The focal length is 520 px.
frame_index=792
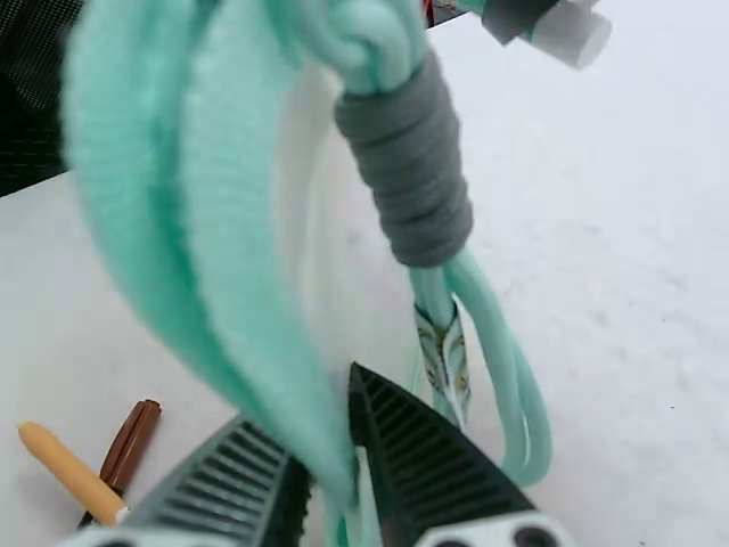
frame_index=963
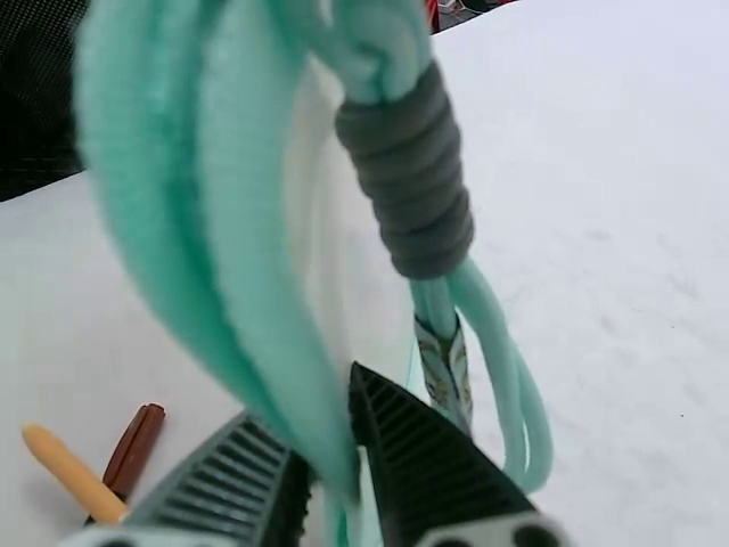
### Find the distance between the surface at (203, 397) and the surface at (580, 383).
6.4 inches

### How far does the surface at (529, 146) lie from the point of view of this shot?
11.1 inches

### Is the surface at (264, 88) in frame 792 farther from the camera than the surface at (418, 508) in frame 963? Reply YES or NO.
YES

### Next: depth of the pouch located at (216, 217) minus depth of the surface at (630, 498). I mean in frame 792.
-3.3 inches

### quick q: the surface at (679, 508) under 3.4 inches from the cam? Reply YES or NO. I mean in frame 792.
NO

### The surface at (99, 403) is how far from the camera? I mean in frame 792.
9.0 inches

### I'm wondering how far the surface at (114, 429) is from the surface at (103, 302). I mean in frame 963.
2.5 inches

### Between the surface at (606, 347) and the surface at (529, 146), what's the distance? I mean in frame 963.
4.6 inches

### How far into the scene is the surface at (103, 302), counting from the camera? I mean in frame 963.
10.1 inches

